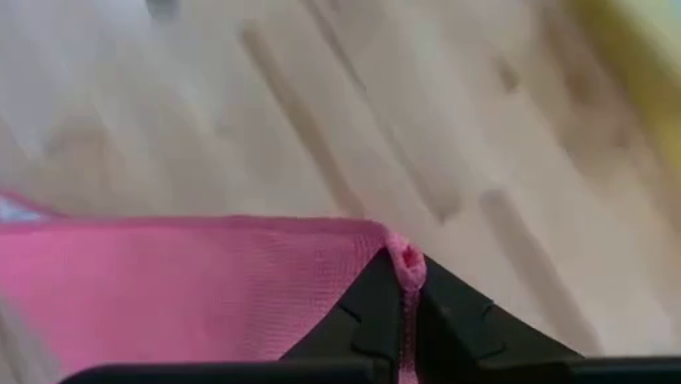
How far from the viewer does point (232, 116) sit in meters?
0.247

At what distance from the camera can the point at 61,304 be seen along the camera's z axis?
230 mm

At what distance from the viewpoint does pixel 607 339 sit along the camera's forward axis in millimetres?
239

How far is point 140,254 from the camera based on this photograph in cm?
22.4

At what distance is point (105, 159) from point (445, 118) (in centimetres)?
19.0

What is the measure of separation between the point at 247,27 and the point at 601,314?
0.264 metres

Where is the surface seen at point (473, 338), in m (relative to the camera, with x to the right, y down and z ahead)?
(0.020, 0.022, 0.062)

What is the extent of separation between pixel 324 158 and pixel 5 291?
0.583ft

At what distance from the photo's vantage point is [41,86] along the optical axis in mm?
245

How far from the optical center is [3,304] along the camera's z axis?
0.232 meters

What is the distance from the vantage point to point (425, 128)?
0.249m

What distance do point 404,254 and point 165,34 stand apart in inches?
8.47

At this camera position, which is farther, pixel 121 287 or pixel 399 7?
pixel 399 7

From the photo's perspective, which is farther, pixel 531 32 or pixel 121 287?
pixel 531 32

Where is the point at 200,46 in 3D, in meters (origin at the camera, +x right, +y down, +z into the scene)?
(-0.078, -0.082, 0.250)

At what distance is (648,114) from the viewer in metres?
0.248

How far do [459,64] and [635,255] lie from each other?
0.509 ft

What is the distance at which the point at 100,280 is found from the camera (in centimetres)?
22.8

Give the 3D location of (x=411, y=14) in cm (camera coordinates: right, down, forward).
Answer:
(4.3, -10.6, 25.7)

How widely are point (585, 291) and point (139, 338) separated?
0.245 meters
